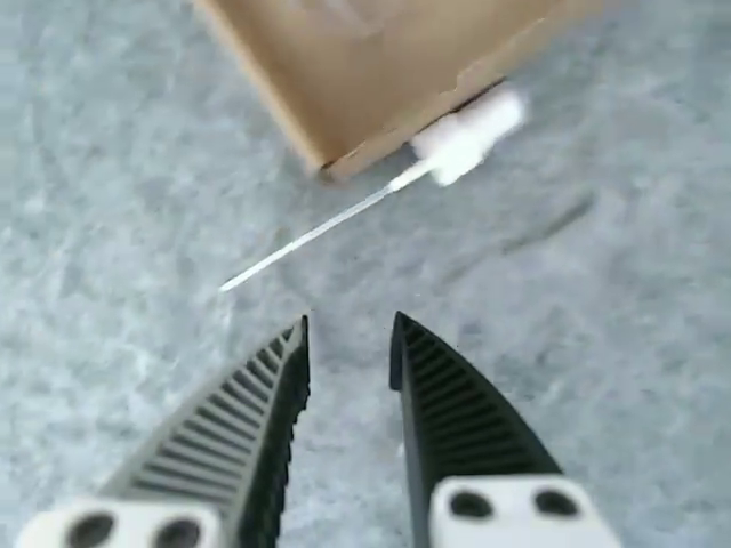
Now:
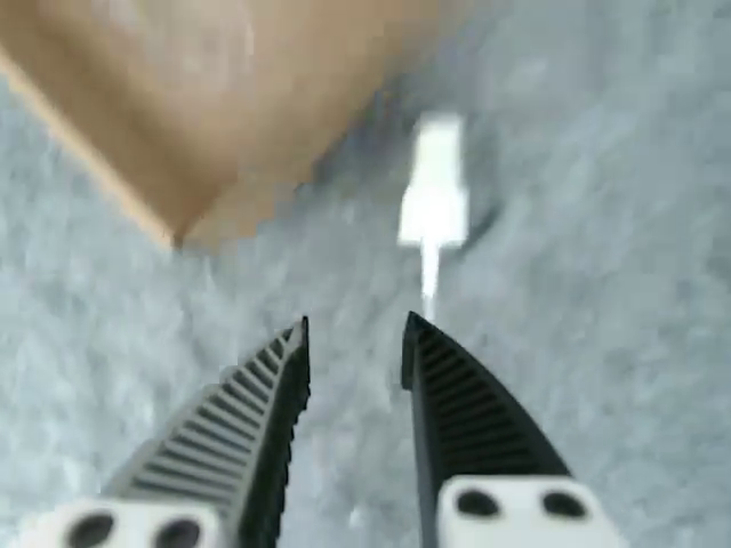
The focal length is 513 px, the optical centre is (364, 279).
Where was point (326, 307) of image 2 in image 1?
[414, 259]
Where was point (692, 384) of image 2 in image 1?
[729, 388]
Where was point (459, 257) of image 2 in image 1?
[546, 234]
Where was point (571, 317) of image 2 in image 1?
[637, 310]
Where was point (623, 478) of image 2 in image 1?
[649, 461]
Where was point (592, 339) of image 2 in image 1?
[651, 333]
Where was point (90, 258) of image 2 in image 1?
[201, 170]
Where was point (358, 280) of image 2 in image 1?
[449, 239]
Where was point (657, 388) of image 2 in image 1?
[698, 387]
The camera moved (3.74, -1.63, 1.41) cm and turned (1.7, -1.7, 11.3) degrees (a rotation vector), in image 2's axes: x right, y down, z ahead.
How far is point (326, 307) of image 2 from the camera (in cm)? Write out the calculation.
Same point in image 1: (414, 259)
Lens distortion: small
With the camera's turn undone = (414, 259) rotated by (-1.7, 1.7, -11.3) degrees = (426, 263)
Disparity in x = 426 − 326 = 100 px
Pixels from centre = 426 − 364 = 62 px
Depth = (focal length × move right − pixels from centre × move ahead) ÷ disparity = (513 × 3.74 − 62 × 1.41) ÷ 100 = (1918.62 − 87.42) ÷ 100 = 1831.2 ÷ 100 = 18.3 cm
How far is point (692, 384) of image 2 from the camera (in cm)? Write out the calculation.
Same point in image 1: (729, 388)
Lens distortion: small
With the camera's turn undone = (729, 388) rotated by (-1.7, 1.7, -11.3) degrees = (771, 329)
Disparity in x = 771 − 692 = 79 px
Pixels from centre = 771 − 364 = 407 px
Depth = (focal length × move right − pixels from centre × move ahead) ÷ disparity = (513 × 3.74 − 407 × 1.41) ÷ 79 = (1918.62 − 573.87) ÷ 79 = 1344.75 ÷ 79 = 17.0 cm
